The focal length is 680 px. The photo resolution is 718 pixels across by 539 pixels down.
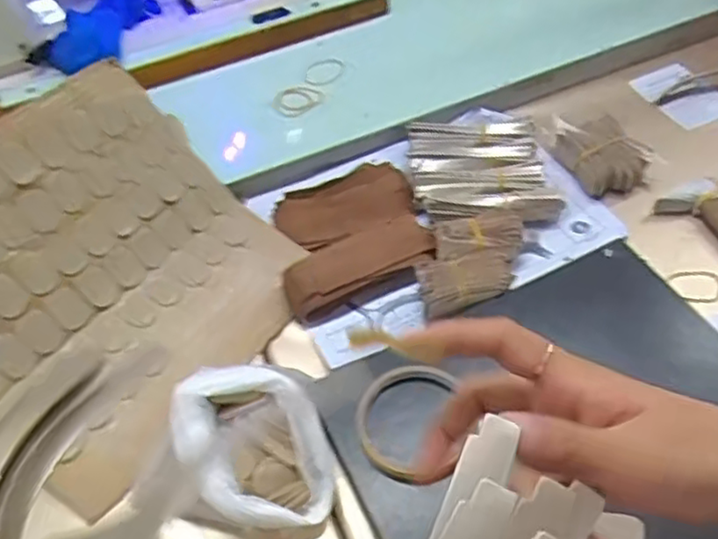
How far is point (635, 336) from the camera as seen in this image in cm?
53.5

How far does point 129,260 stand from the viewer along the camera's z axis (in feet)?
1.90

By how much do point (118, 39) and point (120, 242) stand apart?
1.163 feet

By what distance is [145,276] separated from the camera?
58.1 cm

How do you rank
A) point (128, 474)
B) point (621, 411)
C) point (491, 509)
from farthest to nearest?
1. point (128, 474)
2. point (621, 411)
3. point (491, 509)

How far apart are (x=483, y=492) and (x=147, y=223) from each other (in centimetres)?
44.5

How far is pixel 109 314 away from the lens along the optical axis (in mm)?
562

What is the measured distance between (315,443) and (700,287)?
1.135 feet

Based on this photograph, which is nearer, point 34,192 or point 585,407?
point 585,407

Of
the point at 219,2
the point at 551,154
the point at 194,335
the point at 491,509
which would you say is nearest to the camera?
the point at 491,509

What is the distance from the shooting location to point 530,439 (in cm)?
24.6

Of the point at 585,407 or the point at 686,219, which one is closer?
the point at 585,407

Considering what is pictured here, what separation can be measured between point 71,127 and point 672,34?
636 millimetres

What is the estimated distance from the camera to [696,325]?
53.6 centimetres

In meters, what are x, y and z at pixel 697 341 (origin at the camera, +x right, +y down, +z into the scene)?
(0.262, 0.056, 0.526)

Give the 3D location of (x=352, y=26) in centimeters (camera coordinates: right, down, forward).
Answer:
(-0.8, -29.3, 82.2)

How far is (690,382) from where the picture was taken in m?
0.51

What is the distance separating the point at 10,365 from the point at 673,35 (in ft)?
2.44

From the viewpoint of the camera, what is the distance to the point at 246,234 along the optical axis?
62.5 cm

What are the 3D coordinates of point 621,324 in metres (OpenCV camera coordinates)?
(0.209, 0.044, 0.541)

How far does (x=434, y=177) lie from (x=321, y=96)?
0.607 ft

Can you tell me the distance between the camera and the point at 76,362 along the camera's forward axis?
53.9cm

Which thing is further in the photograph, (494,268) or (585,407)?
(494,268)
